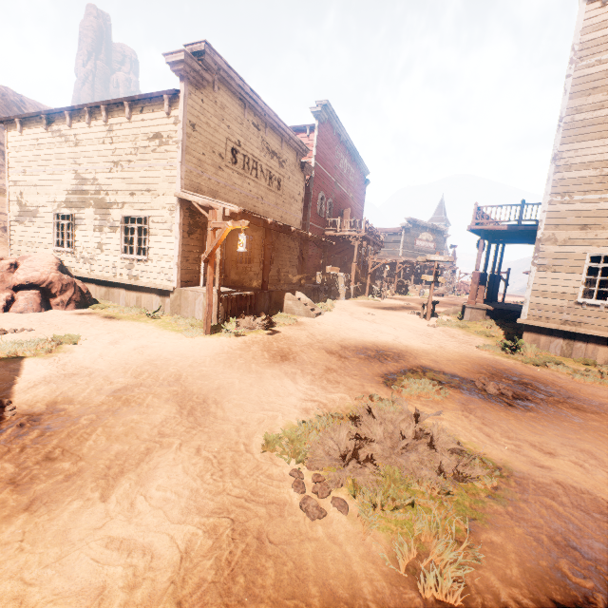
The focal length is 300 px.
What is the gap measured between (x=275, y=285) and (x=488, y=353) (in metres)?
9.73

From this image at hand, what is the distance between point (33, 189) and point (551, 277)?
20.1 metres

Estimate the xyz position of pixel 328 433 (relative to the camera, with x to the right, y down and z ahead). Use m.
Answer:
(0.27, 1.45, 3.39)

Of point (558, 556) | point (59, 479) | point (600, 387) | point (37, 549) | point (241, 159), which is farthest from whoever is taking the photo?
point (241, 159)

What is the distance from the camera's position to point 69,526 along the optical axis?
2.36 metres

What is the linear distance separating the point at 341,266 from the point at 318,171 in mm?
10412

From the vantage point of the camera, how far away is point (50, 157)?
1228 cm

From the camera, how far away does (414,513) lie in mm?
2711

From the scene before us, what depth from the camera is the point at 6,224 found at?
22.8 metres

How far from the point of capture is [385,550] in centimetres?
235

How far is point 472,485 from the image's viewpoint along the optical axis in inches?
125

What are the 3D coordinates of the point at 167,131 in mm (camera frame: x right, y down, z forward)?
(-4453, -5632, 9930)

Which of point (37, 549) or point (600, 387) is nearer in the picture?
point (37, 549)

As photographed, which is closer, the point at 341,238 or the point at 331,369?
the point at 331,369

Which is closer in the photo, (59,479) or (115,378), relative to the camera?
(59,479)

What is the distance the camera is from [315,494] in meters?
2.88

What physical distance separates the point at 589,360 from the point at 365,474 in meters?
10.1

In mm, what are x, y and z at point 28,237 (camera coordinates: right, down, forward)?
(-12051, -2935, 13320)

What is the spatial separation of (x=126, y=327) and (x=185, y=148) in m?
6.00

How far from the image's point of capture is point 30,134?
12.7 m

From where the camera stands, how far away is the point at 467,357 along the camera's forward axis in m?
8.71

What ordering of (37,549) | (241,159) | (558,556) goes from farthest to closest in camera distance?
(241,159)
(558,556)
(37,549)

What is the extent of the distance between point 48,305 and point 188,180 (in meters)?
6.10
